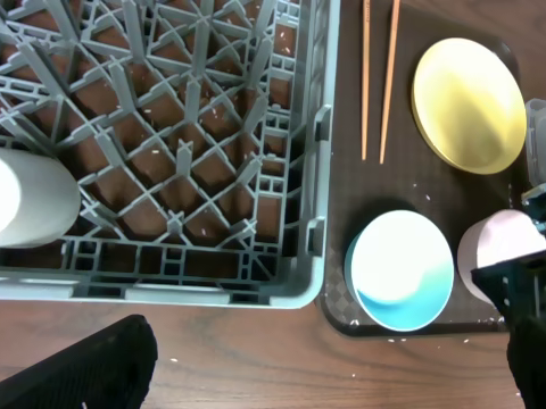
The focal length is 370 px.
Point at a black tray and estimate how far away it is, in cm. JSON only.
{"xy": [413, 183], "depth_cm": 44.5}
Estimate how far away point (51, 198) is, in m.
0.254
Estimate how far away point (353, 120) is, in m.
0.426
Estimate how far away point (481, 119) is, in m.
0.496
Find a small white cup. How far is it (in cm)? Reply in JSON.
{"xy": [19, 189], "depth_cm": 22.2}
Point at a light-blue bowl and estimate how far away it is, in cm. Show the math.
Pixel: (398, 259)
Opposite edges: (362, 230), (442, 310)
Span in the image = √((442 - 362)² + (310 - 230)²) = 113 px
Actual span ≈ 11.6 cm
Depth = focal length × actual span / span in the image = 370 × 11.6 / 113 = 38.0 cm
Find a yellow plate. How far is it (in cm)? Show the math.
Pixel: (469, 113)
Opposite edges: (469, 40), (469, 170)
Span in the image = 170 - 40 = 130 px
Actual span ≈ 17.8 cm
Depth = focal length × actual span / span in the image = 370 × 17.8 / 130 = 50.7 cm
